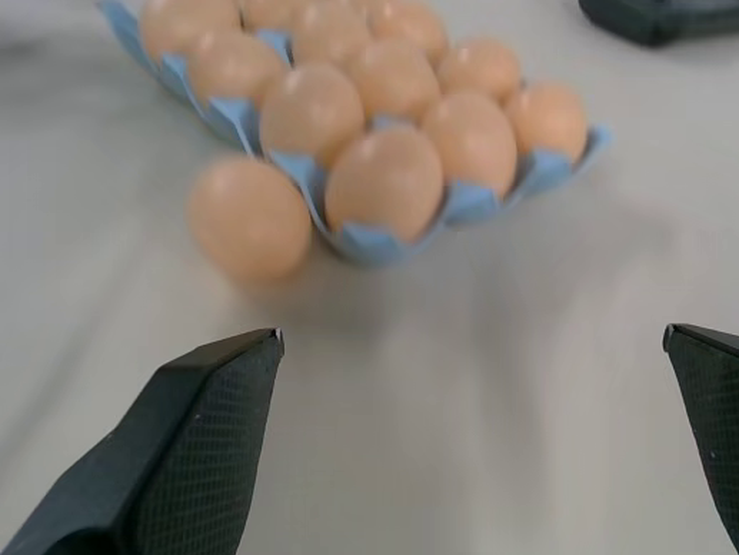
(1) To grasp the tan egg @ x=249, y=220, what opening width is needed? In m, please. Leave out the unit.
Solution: 0.043
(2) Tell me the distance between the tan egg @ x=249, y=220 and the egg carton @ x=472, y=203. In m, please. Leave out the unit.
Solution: 0.076
